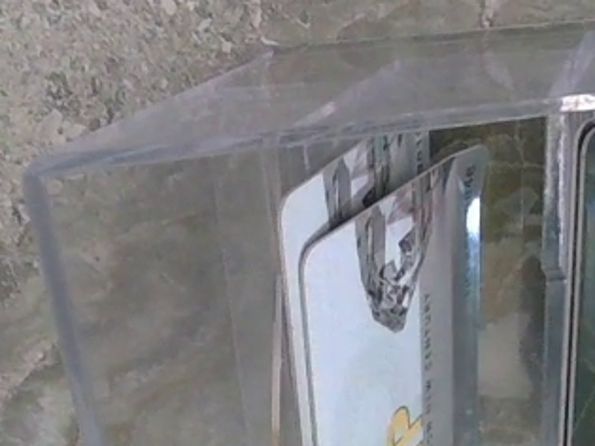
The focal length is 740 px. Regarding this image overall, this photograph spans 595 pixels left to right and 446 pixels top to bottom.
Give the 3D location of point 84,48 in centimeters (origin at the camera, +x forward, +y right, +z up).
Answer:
(14.8, -4.3, 3.5)

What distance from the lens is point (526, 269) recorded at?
0.515 feet

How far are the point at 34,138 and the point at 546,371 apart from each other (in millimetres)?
120

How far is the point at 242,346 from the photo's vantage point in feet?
0.557

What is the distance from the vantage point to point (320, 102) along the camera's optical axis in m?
0.123

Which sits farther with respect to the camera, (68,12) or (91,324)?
(91,324)

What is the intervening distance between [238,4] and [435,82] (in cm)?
4.1

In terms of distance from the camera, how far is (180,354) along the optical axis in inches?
6.80

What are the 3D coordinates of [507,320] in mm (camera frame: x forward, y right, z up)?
(161, 45, -21)

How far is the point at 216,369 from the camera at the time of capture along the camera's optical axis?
17.3 cm

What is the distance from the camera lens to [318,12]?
0.142 metres

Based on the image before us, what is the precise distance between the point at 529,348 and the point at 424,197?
0.185 ft

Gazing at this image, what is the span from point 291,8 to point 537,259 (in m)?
0.072

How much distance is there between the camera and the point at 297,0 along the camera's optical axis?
0.142 meters

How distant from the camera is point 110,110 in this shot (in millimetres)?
152

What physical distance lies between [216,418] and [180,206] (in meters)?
0.055

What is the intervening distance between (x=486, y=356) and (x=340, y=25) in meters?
0.078

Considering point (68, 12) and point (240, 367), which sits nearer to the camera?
point (68, 12)

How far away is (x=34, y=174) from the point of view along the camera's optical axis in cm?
15.8

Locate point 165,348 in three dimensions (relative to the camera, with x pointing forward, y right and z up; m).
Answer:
(0.172, -0.031, -0.029)
